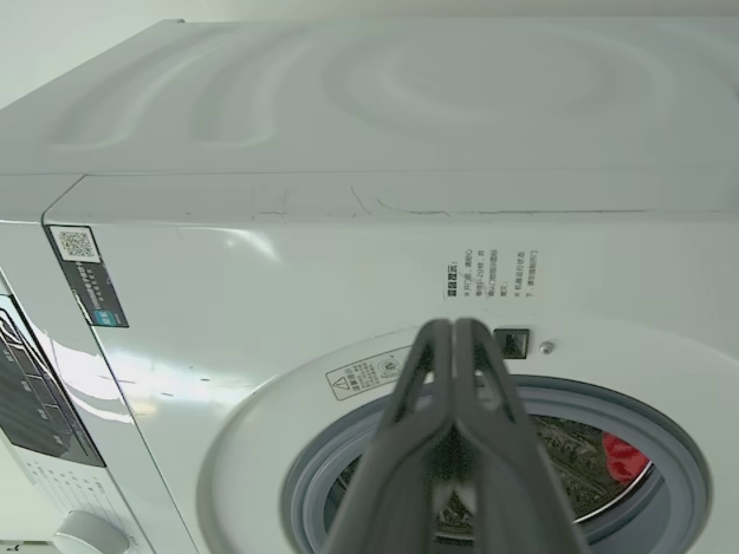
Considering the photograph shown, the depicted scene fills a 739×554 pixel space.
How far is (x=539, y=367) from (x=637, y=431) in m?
0.095

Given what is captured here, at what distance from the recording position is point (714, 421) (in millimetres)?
372

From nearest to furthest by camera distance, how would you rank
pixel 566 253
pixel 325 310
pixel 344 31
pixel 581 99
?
pixel 566 253
pixel 325 310
pixel 581 99
pixel 344 31

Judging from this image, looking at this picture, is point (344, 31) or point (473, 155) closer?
point (473, 155)

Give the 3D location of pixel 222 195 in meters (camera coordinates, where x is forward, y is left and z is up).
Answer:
(0.318, 0.075, 0.042)

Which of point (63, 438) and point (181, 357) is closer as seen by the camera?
point (181, 357)

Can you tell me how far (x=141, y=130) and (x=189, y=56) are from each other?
19.9cm

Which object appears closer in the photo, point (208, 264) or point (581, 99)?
point (208, 264)

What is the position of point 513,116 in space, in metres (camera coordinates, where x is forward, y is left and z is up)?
(0.395, -0.099, 0.111)

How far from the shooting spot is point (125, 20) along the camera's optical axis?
86.6 centimetres

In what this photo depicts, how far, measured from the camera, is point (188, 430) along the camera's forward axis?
396mm

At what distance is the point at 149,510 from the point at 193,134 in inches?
11.22

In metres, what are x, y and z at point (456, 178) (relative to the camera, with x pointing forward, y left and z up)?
(0.314, -0.048, 0.053)

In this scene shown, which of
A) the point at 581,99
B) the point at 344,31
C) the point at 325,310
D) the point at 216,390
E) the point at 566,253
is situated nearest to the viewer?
the point at 566,253

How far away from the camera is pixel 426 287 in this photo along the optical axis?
12.09 inches

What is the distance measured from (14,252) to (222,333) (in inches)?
4.44

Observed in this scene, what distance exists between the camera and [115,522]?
1.603 feet

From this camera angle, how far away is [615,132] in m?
0.358

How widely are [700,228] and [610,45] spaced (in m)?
0.367

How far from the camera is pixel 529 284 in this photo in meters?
0.299

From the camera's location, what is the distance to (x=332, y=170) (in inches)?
13.20

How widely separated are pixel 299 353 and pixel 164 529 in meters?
0.239

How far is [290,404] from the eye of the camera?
15.62 inches
